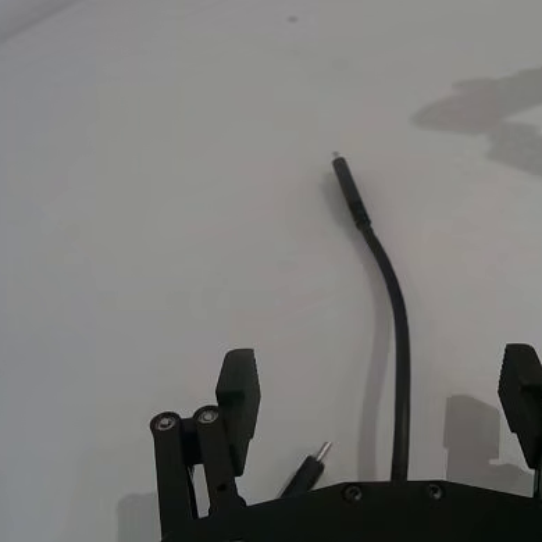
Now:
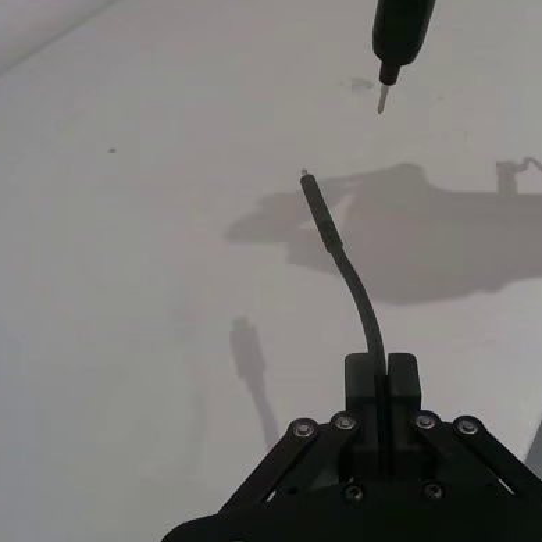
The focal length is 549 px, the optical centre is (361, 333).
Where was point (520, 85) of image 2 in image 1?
out of view
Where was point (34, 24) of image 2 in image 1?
out of view
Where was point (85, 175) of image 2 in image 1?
[272, 47]
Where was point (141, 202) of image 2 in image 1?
[326, 77]
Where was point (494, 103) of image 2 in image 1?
out of view
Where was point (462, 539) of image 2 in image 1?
on the gripper
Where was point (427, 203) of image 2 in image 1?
out of view
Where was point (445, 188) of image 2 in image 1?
out of view
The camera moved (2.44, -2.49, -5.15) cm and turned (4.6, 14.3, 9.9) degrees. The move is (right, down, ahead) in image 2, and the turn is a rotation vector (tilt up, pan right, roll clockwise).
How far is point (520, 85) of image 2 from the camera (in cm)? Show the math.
In image 1: out of view, so can't triangulate
Estimated depth ≈ 45.4 cm
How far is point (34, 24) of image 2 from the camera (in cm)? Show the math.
In image 1: out of view, so can't triangulate
Estimated depth ≈ 55.5 cm
